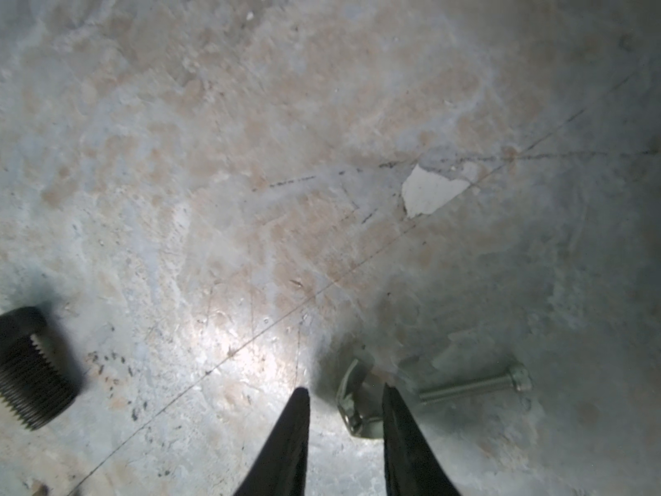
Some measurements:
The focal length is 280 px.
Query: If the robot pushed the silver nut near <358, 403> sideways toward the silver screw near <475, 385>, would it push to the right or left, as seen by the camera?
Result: Right.
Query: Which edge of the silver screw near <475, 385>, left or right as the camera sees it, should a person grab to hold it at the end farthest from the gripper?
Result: Right.
